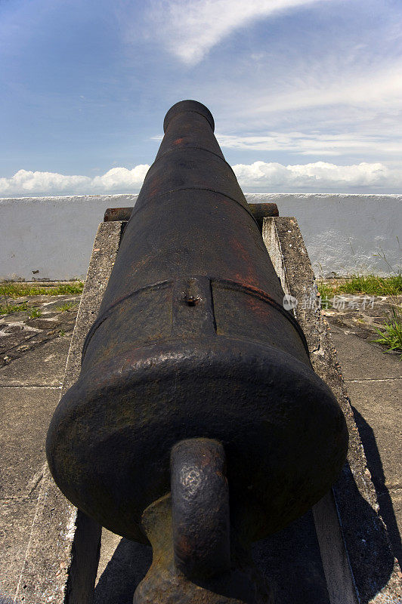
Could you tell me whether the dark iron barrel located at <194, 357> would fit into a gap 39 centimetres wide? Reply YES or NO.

NO

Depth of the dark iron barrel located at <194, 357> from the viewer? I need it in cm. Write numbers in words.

one hundred forty-seven centimetres

